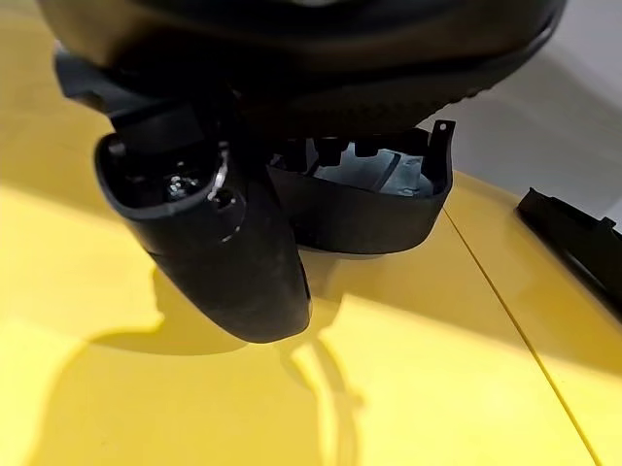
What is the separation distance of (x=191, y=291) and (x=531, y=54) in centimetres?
7.9

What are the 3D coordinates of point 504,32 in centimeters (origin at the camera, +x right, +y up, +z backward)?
(2.9, 3.1, -4.3)

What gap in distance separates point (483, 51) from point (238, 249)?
56mm

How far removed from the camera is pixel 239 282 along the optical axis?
68 millimetres

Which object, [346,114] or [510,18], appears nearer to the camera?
[510,18]

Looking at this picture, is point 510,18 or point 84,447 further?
point 84,447

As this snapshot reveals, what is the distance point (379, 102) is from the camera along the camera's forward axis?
0.060m

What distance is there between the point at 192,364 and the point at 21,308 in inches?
2.32

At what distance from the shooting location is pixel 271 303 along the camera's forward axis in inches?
2.98

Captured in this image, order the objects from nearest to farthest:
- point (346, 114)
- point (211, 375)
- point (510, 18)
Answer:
point (510, 18), point (346, 114), point (211, 375)

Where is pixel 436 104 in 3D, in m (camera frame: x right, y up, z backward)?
(0.027, 0.029, -0.061)

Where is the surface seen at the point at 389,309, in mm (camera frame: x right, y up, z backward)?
(43, -36, -157)

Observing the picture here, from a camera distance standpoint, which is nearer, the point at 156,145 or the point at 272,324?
the point at 156,145

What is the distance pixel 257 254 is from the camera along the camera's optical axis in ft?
0.217

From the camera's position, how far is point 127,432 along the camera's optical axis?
8.2 centimetres

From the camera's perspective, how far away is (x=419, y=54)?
0.162 ft

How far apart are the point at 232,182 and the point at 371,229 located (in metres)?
0.104

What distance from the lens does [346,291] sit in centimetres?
15.5

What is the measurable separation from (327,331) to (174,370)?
63 millimetres

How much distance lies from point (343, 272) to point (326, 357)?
55 mm

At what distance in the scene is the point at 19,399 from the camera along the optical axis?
0.080 metres

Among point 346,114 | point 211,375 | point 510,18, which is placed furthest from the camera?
point 211,375

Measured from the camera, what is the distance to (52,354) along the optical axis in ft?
0.297
